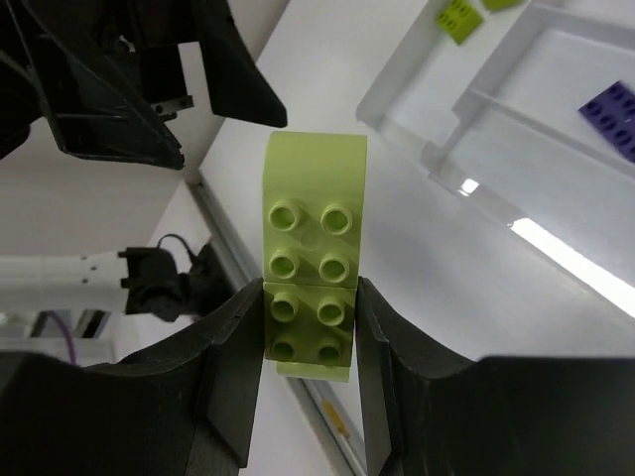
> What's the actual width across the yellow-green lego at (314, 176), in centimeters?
about 3.1 centimeters
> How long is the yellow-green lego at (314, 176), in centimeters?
about 8.5 centimeters
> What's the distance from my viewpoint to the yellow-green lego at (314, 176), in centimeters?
about 11.8 centimeters
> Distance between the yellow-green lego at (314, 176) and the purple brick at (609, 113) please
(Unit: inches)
about 10.8 inches
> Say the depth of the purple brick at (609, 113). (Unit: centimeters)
about 28.0 centimeters
